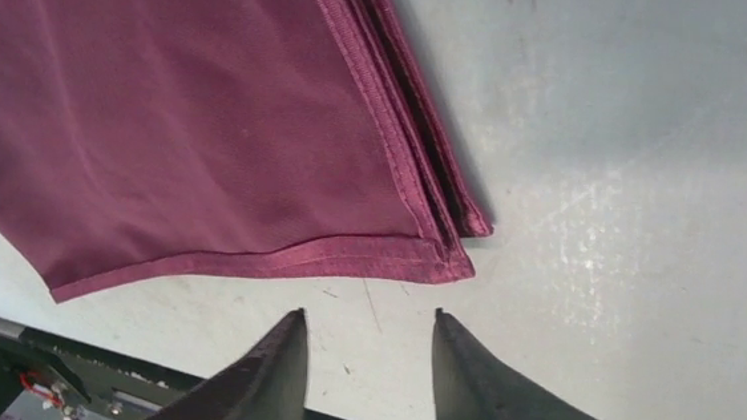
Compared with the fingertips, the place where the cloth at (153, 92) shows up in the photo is higher.
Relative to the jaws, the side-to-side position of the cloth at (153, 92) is 70 mm to the left.
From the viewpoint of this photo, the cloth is 184 mm away.
